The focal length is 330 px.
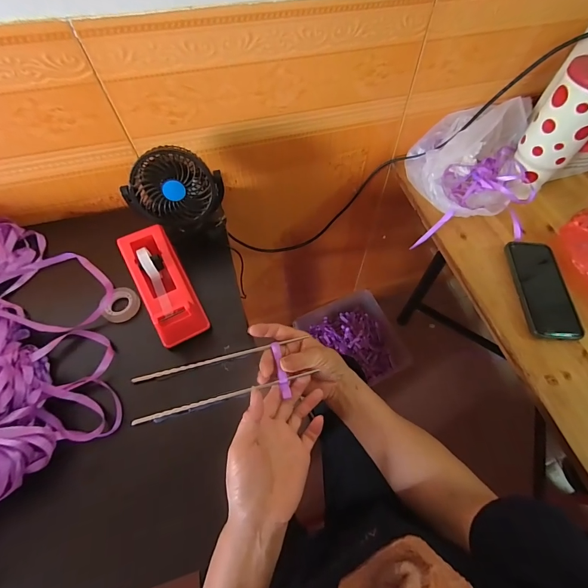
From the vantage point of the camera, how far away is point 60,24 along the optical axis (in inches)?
14.29

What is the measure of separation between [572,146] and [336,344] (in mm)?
820

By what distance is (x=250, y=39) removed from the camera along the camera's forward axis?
1.351 feet

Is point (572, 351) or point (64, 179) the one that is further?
point (64, 179)

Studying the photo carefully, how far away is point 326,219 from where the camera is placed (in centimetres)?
78.0

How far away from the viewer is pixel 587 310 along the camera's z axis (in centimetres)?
47.6

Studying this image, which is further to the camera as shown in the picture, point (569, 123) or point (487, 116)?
point (487, 116)

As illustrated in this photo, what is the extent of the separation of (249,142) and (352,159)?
0.690ft

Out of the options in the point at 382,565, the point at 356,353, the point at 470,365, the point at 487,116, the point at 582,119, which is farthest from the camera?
the point at 470,365

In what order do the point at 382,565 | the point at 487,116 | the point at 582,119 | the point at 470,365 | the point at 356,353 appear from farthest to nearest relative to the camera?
1. the point at 470,365
2. the point at 356,353
3. the point at 487,116
4. the point at 582,119
5. the point at 382,565

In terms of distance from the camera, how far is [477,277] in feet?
1.70

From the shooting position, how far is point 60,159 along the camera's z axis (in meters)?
0.49

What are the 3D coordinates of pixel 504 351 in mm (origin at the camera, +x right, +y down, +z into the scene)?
(310, 84, 470)

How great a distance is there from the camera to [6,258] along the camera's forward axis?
1.696ft

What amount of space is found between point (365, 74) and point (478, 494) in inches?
23.25

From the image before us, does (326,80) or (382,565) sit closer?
(382,565)

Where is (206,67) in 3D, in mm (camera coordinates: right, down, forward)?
(-113, -298, 429)

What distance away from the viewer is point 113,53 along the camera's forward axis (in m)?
0.39

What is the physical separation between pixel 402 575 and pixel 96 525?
0.33 m

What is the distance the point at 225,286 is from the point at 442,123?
498 mm

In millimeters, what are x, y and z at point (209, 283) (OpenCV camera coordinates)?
(-128, -18, 525)

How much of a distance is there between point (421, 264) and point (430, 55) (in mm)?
686

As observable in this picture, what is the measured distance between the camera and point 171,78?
0.43m
